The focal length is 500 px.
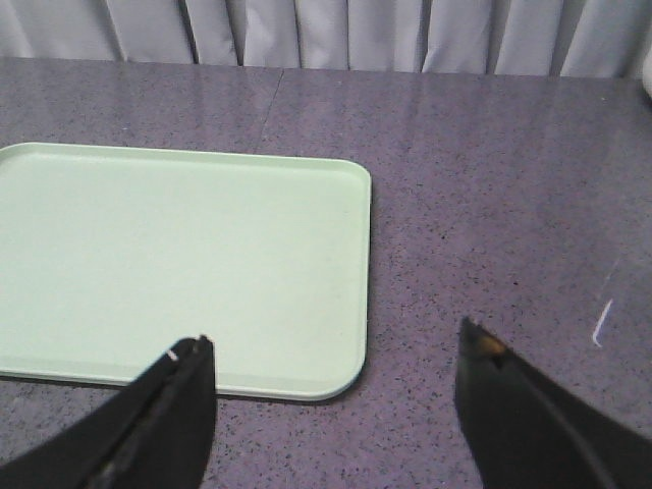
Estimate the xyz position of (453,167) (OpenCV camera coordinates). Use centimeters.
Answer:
(13.2, -6.6, 50.7)

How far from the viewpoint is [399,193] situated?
47.4 centimetres

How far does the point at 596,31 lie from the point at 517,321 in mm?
479

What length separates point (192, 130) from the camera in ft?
1.858

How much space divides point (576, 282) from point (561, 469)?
353 millimetres

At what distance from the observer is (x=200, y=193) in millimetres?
465

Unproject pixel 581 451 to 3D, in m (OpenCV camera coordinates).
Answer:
(0.034, 0.029, 0.067)

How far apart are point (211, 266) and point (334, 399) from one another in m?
0.149

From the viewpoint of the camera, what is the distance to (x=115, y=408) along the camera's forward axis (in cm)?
8.3

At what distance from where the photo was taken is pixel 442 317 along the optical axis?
0.356m

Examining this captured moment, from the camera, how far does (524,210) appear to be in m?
0.453

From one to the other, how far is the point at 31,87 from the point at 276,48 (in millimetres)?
322

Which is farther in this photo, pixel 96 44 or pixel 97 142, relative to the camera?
pixel 96 44

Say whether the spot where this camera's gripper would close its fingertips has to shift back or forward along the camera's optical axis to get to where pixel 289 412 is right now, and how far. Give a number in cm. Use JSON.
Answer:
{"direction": "forward", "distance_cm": 18.3}

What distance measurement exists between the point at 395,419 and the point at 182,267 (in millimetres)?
197

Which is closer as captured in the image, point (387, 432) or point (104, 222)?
point (387, 432)

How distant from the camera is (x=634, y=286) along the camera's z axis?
379 mm

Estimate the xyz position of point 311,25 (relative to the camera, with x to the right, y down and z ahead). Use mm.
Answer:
(-15, -277, 675)

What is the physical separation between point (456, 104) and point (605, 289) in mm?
316

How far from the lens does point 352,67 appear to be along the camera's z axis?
702 mm

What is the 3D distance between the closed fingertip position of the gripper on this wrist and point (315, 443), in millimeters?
190

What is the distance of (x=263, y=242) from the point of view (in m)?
0.415

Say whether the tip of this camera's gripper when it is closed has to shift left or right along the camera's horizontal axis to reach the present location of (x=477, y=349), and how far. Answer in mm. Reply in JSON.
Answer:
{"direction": "right", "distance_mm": 28}

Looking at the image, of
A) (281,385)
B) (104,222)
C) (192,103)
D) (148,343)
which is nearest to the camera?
(281,385)

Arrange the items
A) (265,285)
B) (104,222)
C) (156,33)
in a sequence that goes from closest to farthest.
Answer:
1. (265,285)
2. (104,222)
3. (156,33)

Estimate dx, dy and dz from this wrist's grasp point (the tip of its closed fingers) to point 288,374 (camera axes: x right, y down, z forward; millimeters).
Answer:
(-25, 58, 202)

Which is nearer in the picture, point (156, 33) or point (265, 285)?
point (265, 285)
